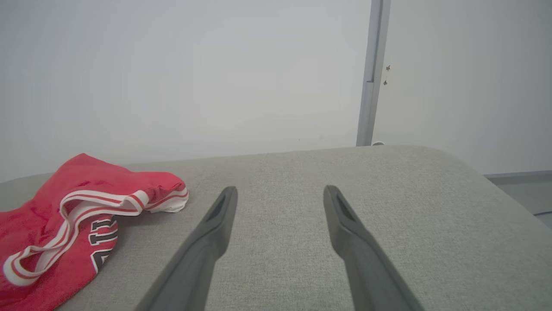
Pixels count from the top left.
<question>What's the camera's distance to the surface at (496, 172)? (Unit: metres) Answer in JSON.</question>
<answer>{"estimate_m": 0.710}</answer>
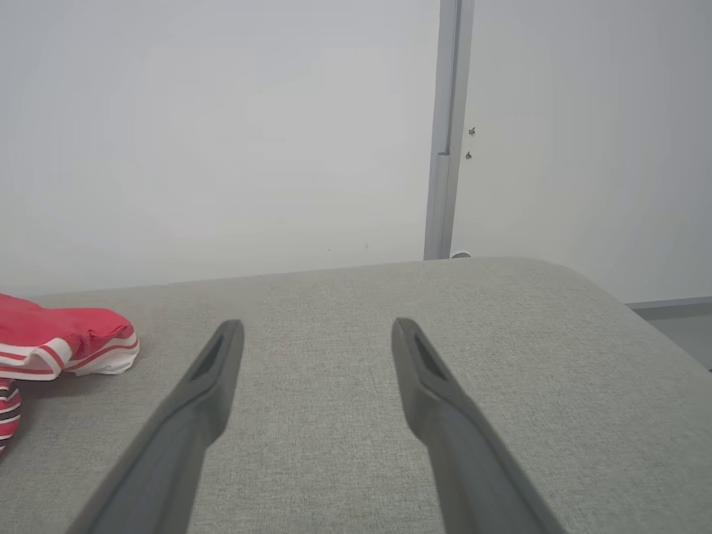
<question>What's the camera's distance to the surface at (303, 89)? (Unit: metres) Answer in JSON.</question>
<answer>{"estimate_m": 0.515}</answer>
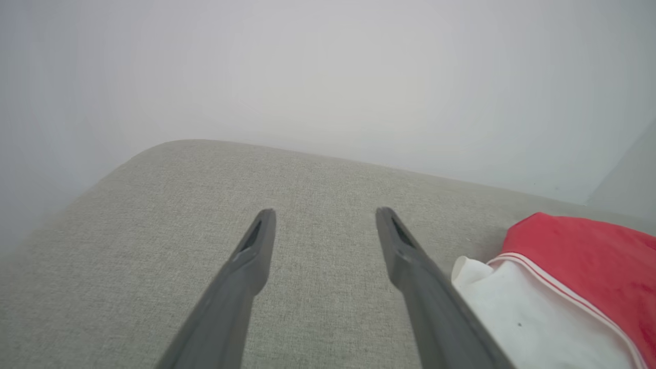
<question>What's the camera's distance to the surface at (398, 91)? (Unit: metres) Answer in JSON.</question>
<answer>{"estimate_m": 0.498}</answer>
